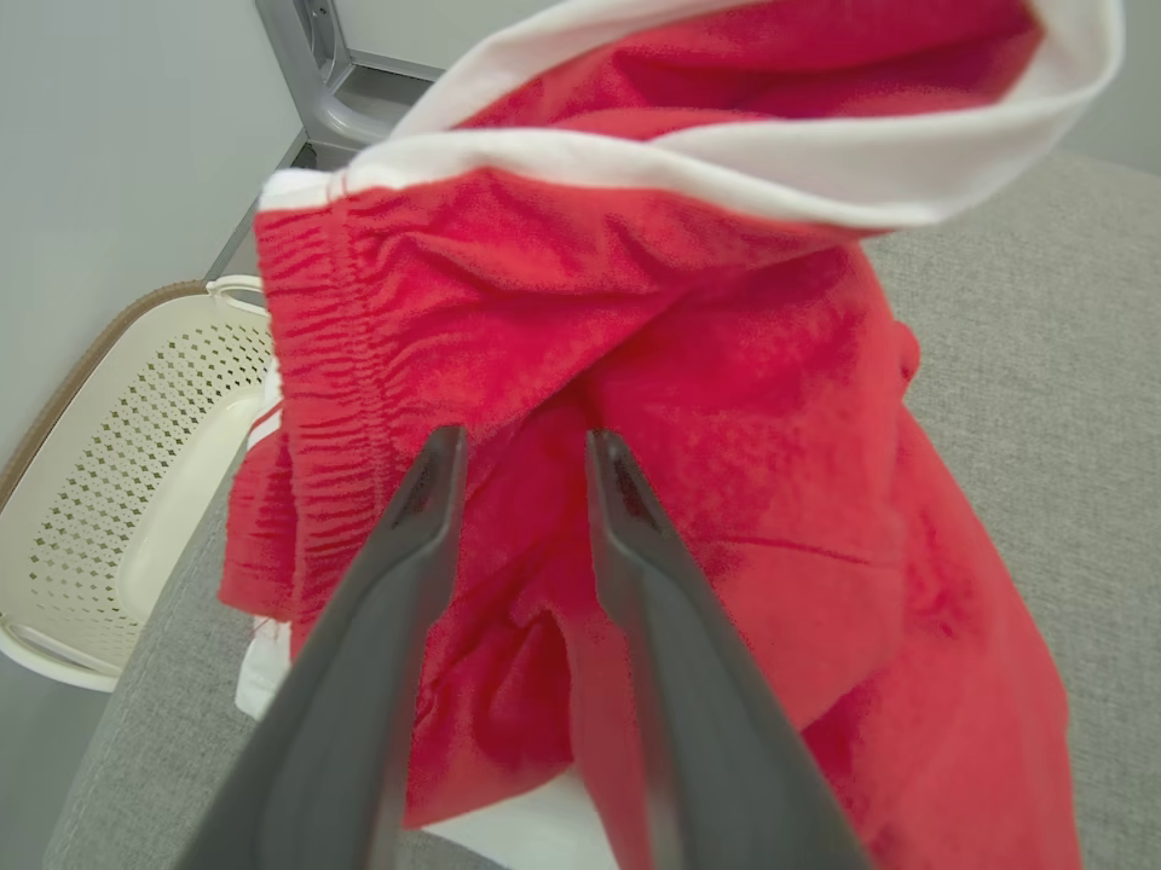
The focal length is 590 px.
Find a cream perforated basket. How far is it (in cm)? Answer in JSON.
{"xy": [133, 442], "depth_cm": 49.6}
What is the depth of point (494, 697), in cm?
12.4
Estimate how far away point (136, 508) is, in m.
0.51
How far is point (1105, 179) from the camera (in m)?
0.27
